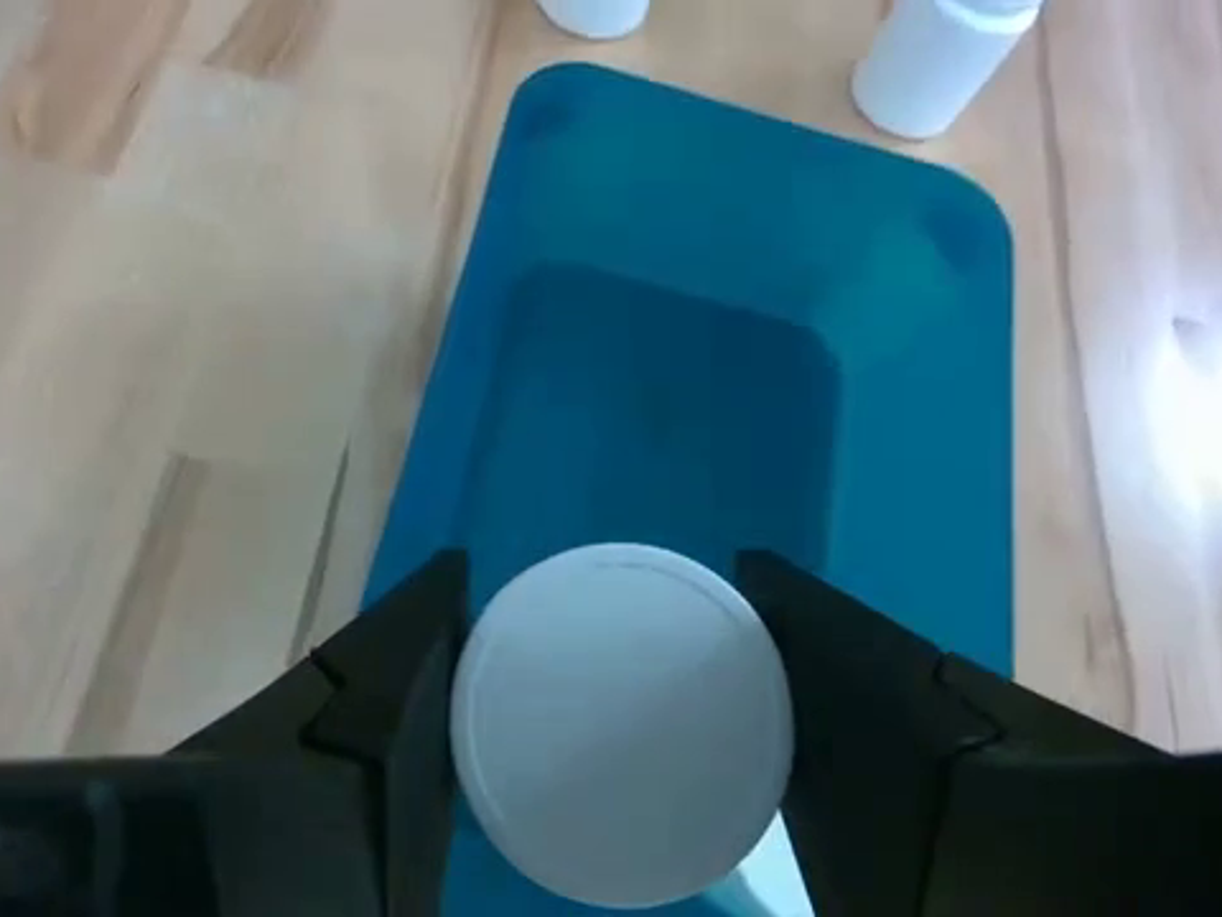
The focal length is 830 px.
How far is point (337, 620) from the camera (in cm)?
20.9
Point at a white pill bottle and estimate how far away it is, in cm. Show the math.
Location: (625, 724)
Opposite edges: (451, 725), (793, 725)
Span in the image = 793 - 451 = 342 px
Physical span: about 3.4 cm
Distance = focal length * physical span / span in the image = 830 * 3.4 / 342 = 8.3 cm
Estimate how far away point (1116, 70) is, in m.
0.331
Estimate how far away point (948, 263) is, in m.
0.213
